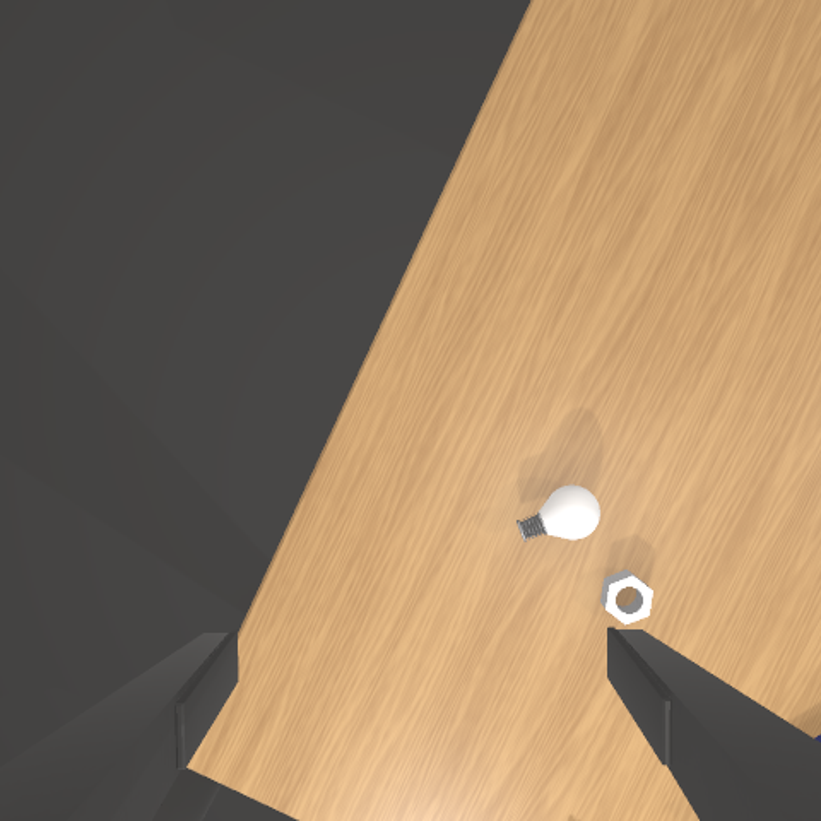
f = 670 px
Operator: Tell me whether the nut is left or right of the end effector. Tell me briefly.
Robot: Right for the nut.
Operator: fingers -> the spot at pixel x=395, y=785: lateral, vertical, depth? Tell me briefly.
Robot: 1.6 cm left, 19.7 cm down and 27.7 cm forward.
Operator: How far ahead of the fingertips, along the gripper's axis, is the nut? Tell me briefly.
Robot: 26.6 cm in the pointing direction.
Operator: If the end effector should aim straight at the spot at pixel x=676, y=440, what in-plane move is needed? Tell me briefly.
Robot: Translate 15.3 cm right and 1.8 cm up.
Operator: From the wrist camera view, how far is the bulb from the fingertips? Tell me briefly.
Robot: Distance is 25.9 cm.
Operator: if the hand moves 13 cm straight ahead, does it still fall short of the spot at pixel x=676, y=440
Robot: yes
